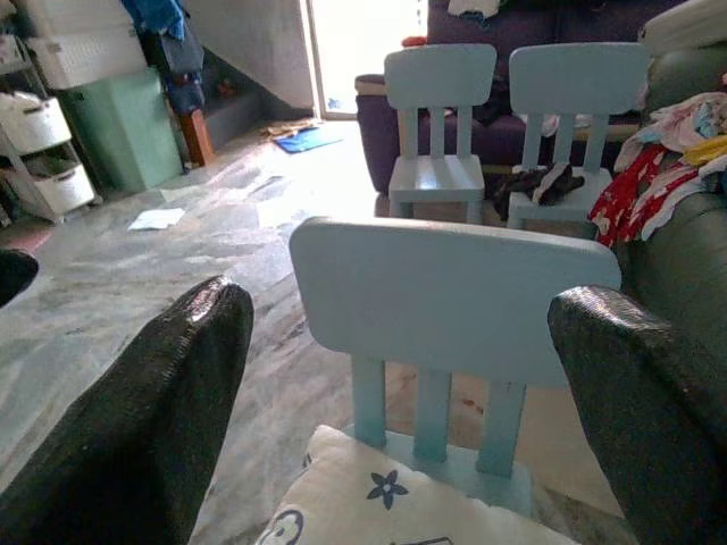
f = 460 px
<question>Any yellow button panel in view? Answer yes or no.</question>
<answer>no</answer>
<question>Find a pillow. Give the pixel, then the depth in cm. (Use 'skip' if it's out of view.)</question>
<answer>(386, 499), 52.3 centimeters</answer>
